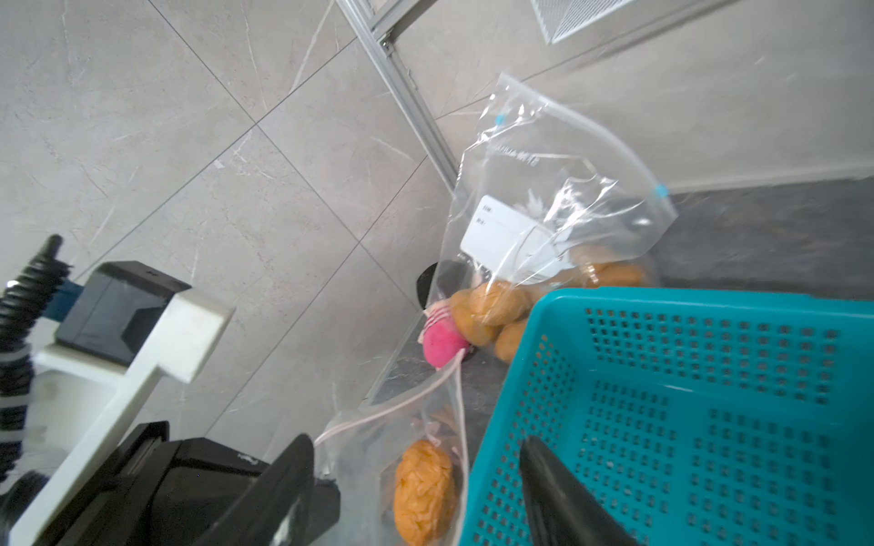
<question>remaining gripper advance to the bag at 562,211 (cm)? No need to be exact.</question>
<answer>28</answer>
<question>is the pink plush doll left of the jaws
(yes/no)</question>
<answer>No</answer>
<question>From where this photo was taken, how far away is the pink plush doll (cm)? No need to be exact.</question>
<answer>47</answer>
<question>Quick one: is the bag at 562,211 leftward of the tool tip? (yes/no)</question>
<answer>No</answer>
